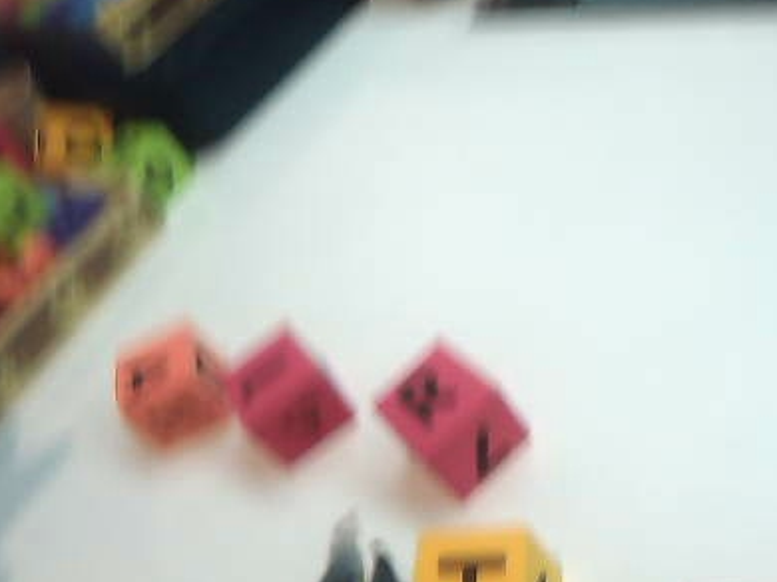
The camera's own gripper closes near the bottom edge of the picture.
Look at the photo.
- Suppose you drive the end effector forward by 10 centimeters. Would you still come up short of the pink-red block at (445, 409)? Return JSON.
- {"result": true}
